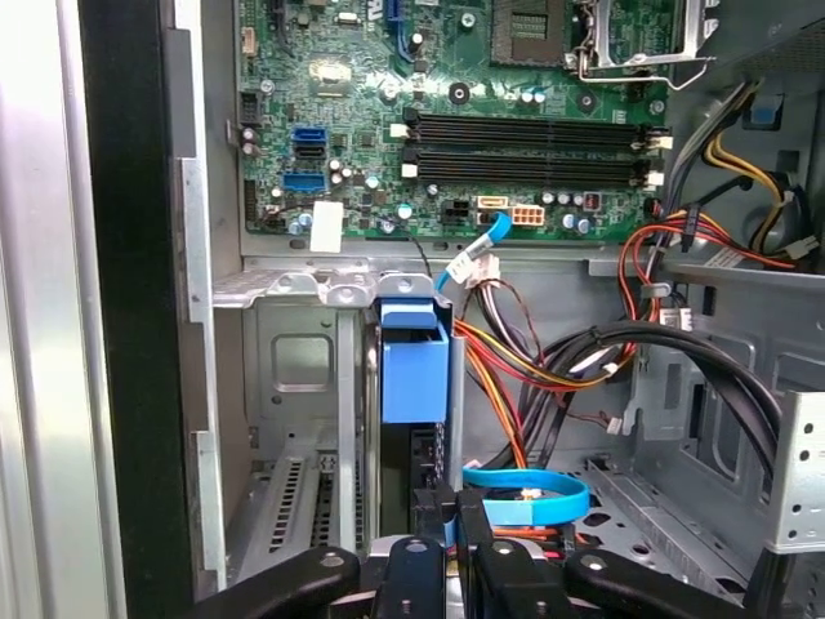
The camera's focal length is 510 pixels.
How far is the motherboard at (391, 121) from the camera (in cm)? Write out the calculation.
Actual size ≈ 24.2 cm
Edge pixels: (239, 121), (663, 121)
Apparent size = 663 - 239 = 424 px
Distance = focal length · actual size / apparent size = 510 · 24.2 / 424 = 29.1 cm
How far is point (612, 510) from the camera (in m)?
0.289
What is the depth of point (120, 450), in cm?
13.8
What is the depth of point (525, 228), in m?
0.302
